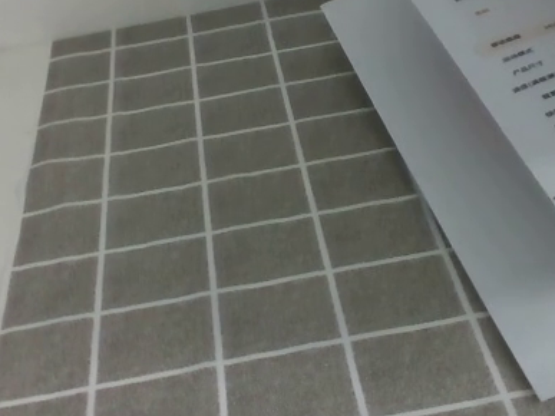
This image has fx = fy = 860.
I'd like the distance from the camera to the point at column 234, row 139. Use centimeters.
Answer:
42.4 cm
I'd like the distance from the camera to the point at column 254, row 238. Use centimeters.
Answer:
36.2 cm
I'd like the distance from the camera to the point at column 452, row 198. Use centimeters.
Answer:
35.9 cm
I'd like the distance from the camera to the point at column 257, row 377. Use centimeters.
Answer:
30.4 cm
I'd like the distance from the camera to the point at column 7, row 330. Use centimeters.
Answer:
34.6 cm
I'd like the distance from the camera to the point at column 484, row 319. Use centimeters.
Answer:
30.6 cm
